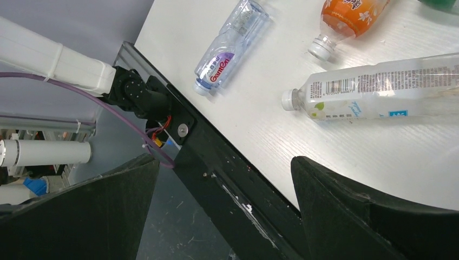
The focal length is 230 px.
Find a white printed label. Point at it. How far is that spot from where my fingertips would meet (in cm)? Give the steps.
Where the fingertips would meet: pixel (223, 157), depth ≈ 14.9 cm
White printed label: pixel (379, 86), depth ≈ 24.3 cm
Forward = object depth − fingertip depth = 24.3 − 14.9 = 9.4 cm
Right of the fingertips ≈ 16.2 cm
Down from the fingertips ≈ -6.2 cm
Distance = √(forward² + right² + down²) = √(9.4² + 16.2² + (-6.2)²) = 19.7 cm
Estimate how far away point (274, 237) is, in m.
0.363
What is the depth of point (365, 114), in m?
0.263
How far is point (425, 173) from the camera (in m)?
0.263
